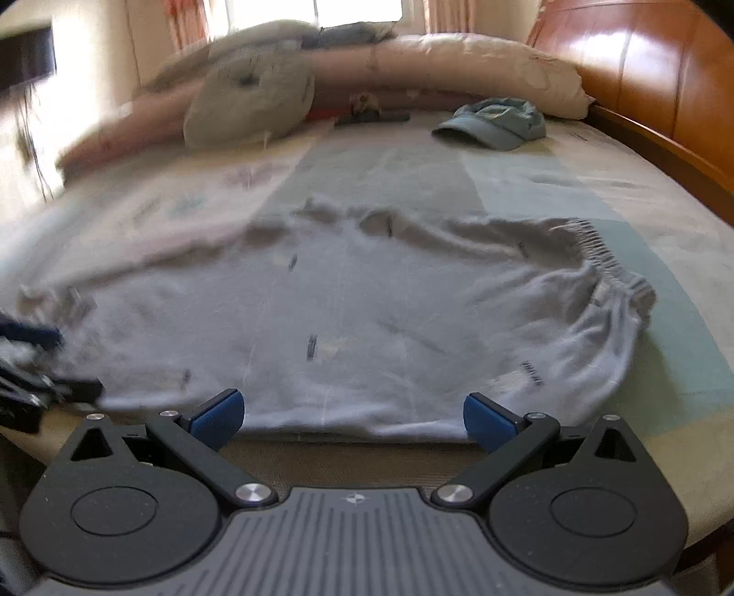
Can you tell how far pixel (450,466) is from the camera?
138 millimeters

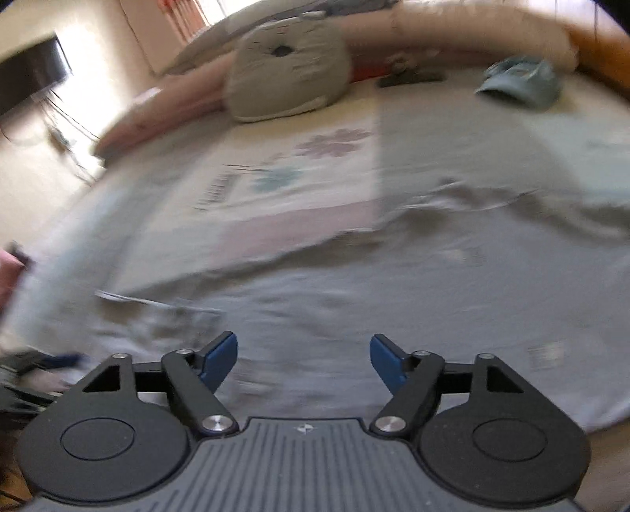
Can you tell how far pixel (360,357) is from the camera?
176 millimeters

